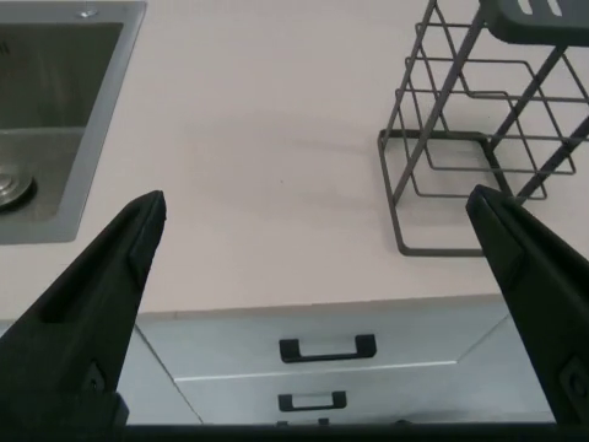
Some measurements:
The actual distance between the point at (573, 329) and the point at (349, 252) is close to 276 mm.
Of the point at (357, 338) and the point at (573, 329), the camera is farther from the point at (357, 338).
The point at (349, 252) sits 360 mm from the camera.
